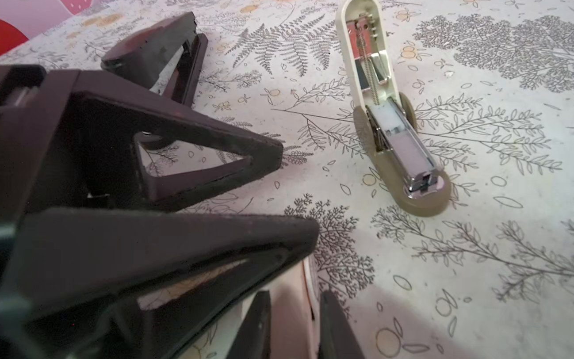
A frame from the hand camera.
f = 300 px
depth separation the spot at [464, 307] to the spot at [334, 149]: 2.4 inches
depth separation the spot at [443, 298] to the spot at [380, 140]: 1.3 inches
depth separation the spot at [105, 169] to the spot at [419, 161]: 0.9 inches
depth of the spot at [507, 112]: 6.6 inches
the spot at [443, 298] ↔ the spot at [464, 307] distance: 0.3 inches
